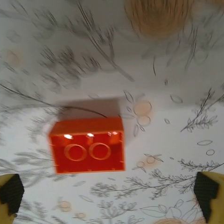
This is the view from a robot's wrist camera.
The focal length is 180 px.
**Question:** Tell me the sideways distance I'd have to cover to line up with the loose orange brick at x=86, y=150. Use a full sentence.
**Answer:** The lateral offset of the loose orange brick at x=86, y=150 from the gripper fingertips is 1.5cm left.

**Question:** The loose orange brick at x=86, y=150: how far in front of the fingers, along the direction the hand points? Use a full sentence.
**Answer:** Ignoring sideways offset, the loose orange brick at x=86, y=150 is ahead of the fingertips along the approach axis by 3.7cm.

